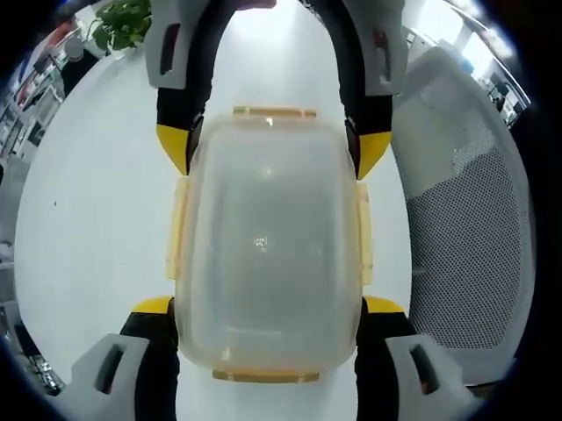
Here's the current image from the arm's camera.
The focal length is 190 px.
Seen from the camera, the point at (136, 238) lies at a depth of 16.2cm.
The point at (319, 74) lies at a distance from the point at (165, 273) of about 35.5cm.
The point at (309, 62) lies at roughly 25.5cm from the camera.
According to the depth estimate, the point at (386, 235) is 17.4cm from the camera.
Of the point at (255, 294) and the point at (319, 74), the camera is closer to the point at (255, 294).
